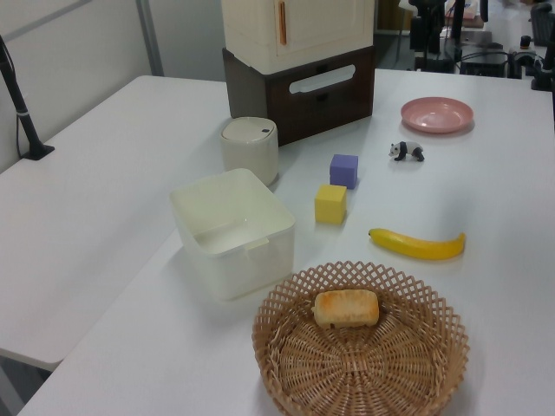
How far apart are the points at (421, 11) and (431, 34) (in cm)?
4.7
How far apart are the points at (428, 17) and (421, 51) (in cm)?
6.2
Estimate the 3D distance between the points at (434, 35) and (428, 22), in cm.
9.4
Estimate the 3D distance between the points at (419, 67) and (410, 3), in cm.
12.0
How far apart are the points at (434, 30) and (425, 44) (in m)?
0.098
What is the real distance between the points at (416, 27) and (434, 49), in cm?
13.9
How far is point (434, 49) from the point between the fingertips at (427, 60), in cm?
4.4
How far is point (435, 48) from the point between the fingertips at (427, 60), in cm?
4.5
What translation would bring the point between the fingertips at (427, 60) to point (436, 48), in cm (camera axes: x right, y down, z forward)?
2.5, -3.0, 2.3
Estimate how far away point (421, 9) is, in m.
0.989
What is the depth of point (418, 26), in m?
0.976
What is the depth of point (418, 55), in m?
1.021
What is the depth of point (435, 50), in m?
1.099
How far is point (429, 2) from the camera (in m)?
0.976
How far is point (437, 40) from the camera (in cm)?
108.6
